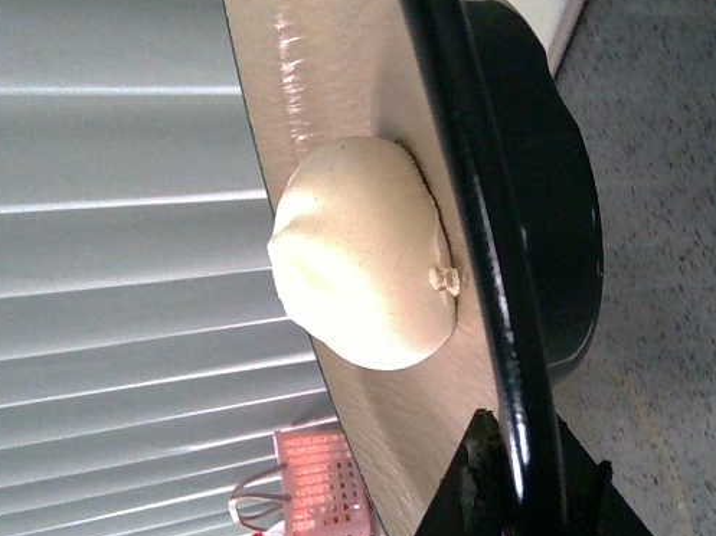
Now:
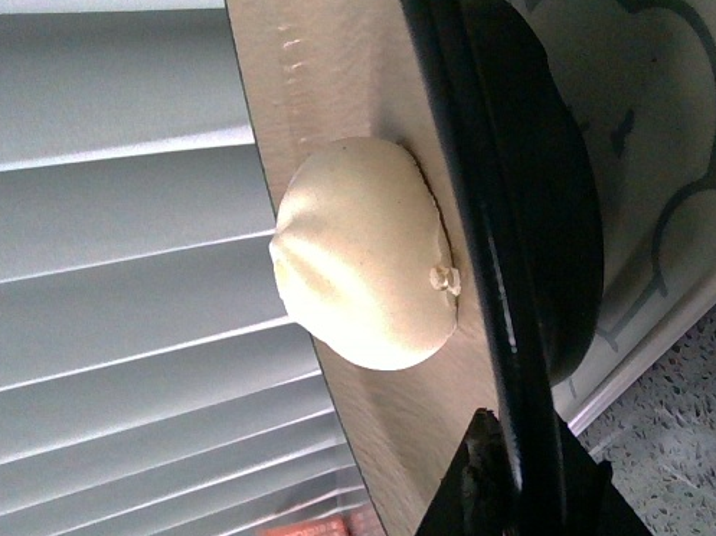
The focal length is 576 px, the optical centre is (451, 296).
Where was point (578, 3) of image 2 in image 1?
out of view
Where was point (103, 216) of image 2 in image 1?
[204, 45]
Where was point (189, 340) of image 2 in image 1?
[251, 187]
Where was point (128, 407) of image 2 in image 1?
[188, 254]
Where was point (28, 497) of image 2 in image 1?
[89, 337]
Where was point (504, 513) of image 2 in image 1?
on the gripper
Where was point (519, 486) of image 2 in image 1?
on the gripper
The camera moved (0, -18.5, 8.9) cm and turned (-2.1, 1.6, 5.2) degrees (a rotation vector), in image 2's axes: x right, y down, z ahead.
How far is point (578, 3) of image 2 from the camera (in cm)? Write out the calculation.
Same point in image 1: out of view, so can't triangulate
Depth ≈ 13.1 cm
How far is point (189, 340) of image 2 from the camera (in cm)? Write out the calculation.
Same point in image 1: (251, 187)
Lens distortion: small
Corrected for the turn = (251, 187) rotated by (2.1, -1.6, -5.2) degrees = (221, 183)
Shift in y = 183 - 340 = -157 px
Pixels from centre = 183 - 296 = -113 px
Depth = (focal length · move down - pixels from centre · move ahead) / shift = (576 · (-18.5) - (-113) · 8.9) / (-157) = (-10656 - (-1005.7)) / (-157) = -9650.3 / (-157) = 61.5 cm
